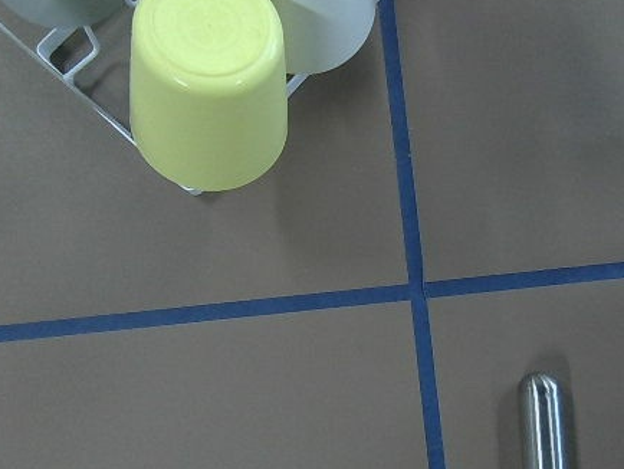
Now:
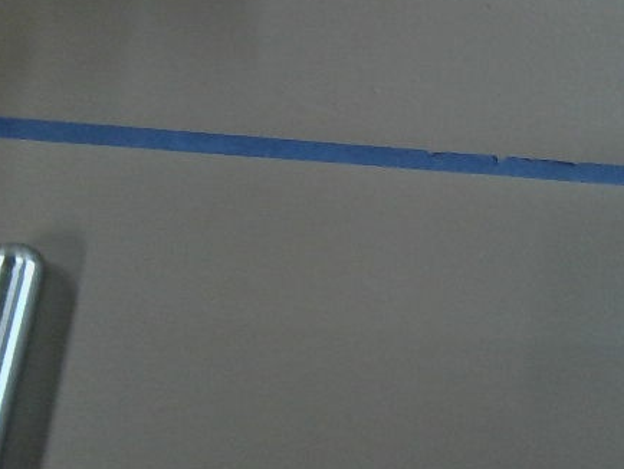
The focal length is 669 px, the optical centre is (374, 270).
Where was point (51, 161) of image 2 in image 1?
[526, 303]
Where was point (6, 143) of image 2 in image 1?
[491, 295]
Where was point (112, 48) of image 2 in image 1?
[546, 208]
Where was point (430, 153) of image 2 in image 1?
out of view
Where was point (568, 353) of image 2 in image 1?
out of view
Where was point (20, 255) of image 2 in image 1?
[545, 381]
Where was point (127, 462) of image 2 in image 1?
out of view
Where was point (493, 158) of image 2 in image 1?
out of view
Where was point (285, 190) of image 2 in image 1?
out of view
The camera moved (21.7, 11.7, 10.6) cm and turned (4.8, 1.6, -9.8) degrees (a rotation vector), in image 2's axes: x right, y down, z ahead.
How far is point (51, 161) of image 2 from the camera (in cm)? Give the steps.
Same point in image 1: (526, 303)
Lens distortion: small
Without the rotation = (526, 303) rotated by (-4.8, -1.6, 9.8) degrees = (495, 383)
Disparity in x = 495 - 51 = 444 px
Pixels from centre = 495 - 374 = 121 px
Depth = (focal length × move right - pixels from centre × move ahead) / disparity = (669 × 21.7 - 121 × 10.6) / 444 = (14517.3 - 1282.6) / 444 = 13234.7 / 444 = 29.8 cm
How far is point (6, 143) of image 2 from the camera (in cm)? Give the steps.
Same point in image 1: (491, 295)
Lens distortion: small
Without the rotation = (491, 295) rotated by (-4.8, -1.6, 9.8) degrees = (462, 369)
Disparity in x = 462 - 6 = 456 px
Pixels from centre = 462 - 374 = 88 px
Depth = (focal length × move right - pixels from centre × move ahead) / disparity = (669 × 21.7 - 88 × 10.6) / 456 = (14517.3 - 932.8) / 456 = 13584.5 / 456 = 29.8 cm
